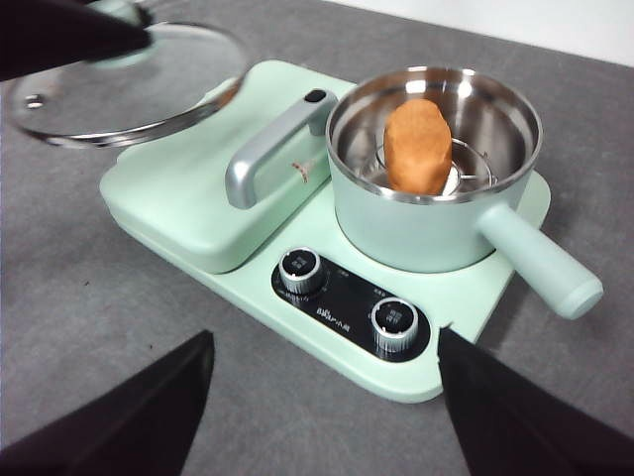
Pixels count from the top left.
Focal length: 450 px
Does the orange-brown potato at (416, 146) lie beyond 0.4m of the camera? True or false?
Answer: false
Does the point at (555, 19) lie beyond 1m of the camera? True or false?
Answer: false
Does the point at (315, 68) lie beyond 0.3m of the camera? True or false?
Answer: true
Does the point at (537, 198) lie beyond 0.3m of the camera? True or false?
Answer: true
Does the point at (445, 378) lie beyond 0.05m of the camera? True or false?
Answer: true
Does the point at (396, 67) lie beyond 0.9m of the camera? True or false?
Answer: false
